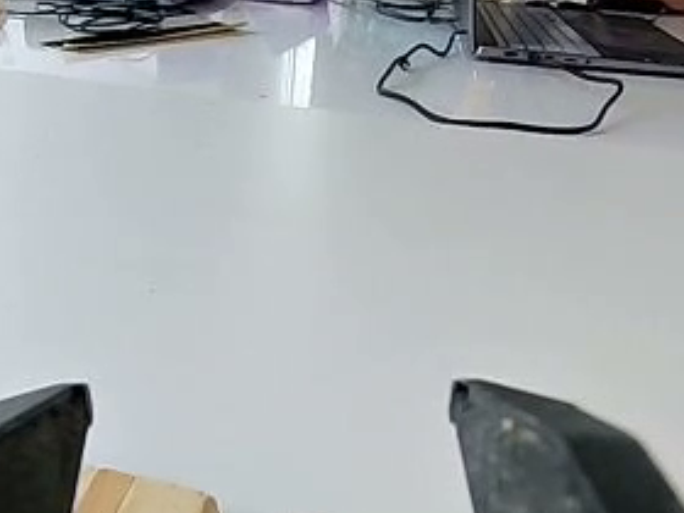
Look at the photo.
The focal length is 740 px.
**Question:** Which sits in front relative to the camera, point 580,504 or point 79,35?
**Answer:** point 580,504

**Question:** What margin of depth does point 541,64 have over point 59,201? Roughly is fine.
**Answer:** approximately 0.38 meters

**Question:** What is the depth value of point 54,37? Roughly is fine.
**Answer:** approximately 0.63 meters

**Question:** Camera-to-point 553,472 range? Roughly is fine.
**Answer:** approximately 0.07 meters

**Question:** Say the depth of point 94,50. Roughly is fine.
**Answer:** approximately 0.60 meters

